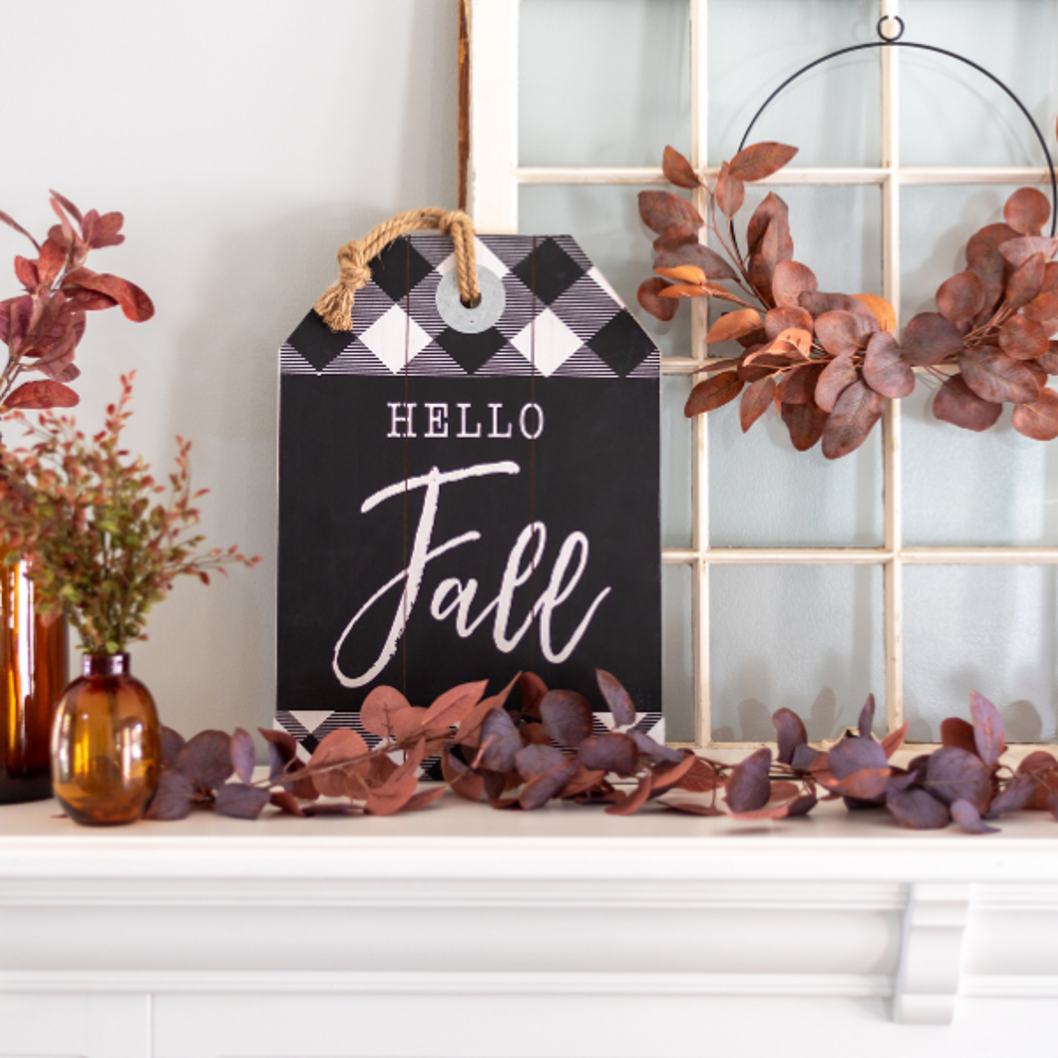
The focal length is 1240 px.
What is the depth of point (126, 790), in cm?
97.9
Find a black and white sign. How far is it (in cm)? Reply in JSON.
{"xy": [468, 487], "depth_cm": 116.1}
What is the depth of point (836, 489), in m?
1.218
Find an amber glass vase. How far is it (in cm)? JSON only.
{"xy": [104, 745], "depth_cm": 96.9}
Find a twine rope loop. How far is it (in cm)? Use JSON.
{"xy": [379, 242], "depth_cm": 113.8}
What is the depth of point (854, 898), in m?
0.972
